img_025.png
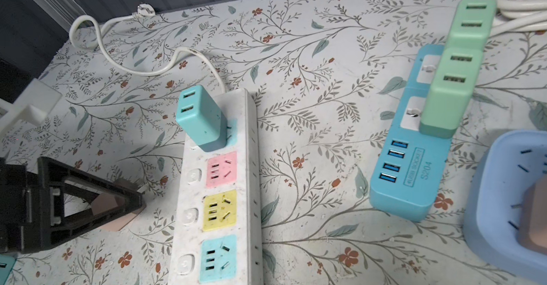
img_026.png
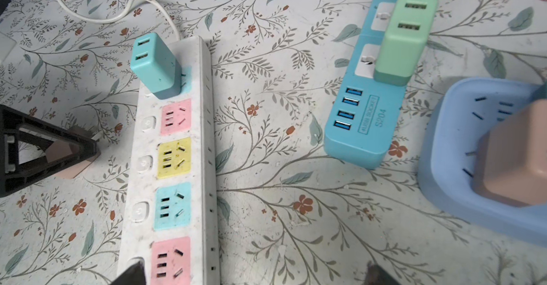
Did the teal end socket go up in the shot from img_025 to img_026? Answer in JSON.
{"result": "yes"}

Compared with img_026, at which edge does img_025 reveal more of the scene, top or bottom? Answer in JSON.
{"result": "top"}

